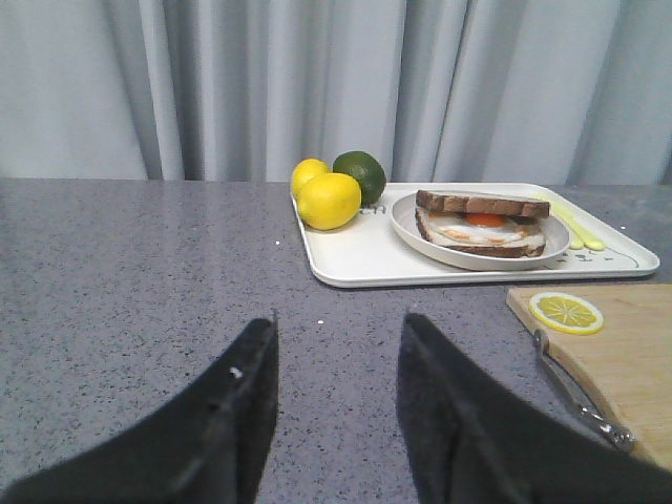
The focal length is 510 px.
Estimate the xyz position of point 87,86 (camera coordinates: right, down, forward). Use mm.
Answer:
(-316, -180, 658)

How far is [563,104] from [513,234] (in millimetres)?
339

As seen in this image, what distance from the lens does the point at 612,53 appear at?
76.4cm

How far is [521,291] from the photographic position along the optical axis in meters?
0.474

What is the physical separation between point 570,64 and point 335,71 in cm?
34.9

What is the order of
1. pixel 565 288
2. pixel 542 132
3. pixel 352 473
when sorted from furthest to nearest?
pixel 542 132 → pixel 565 288 → pixel 352 473

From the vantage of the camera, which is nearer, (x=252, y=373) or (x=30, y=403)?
(x=252, y=373)

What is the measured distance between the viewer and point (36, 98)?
661 millimetres

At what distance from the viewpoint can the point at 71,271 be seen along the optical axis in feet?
1.579

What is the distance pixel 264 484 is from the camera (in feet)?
0.940

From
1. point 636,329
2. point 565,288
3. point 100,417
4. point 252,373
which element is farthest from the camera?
point 565,288

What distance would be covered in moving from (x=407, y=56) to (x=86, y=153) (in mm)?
461

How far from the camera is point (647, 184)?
83.7cm

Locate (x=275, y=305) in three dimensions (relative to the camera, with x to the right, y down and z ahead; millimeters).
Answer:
(-54, 67, 449)

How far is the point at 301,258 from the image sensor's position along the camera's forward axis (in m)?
0.530

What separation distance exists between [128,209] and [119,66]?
192 millimetres

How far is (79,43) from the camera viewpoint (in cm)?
63.4

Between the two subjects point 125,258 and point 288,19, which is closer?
point 125,258

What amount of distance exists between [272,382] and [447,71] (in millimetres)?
693

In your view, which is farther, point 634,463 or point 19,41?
point 19,41

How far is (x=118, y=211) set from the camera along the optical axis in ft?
1.998

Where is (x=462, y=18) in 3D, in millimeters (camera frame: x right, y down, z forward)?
(170, -285, 702)

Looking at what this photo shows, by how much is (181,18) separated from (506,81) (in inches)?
18.75
